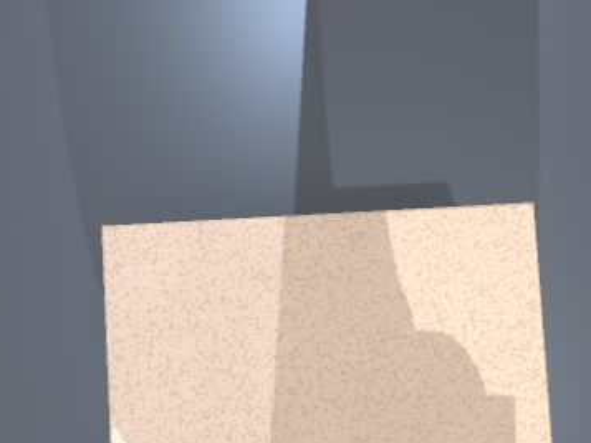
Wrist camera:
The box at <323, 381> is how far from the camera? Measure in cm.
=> 17.9
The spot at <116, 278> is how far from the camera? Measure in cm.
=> 18.3
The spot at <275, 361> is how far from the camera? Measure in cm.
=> 18.0
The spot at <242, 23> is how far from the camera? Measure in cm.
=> 27.6
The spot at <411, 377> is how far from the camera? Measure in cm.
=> 17.9
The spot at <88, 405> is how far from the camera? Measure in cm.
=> 25.7
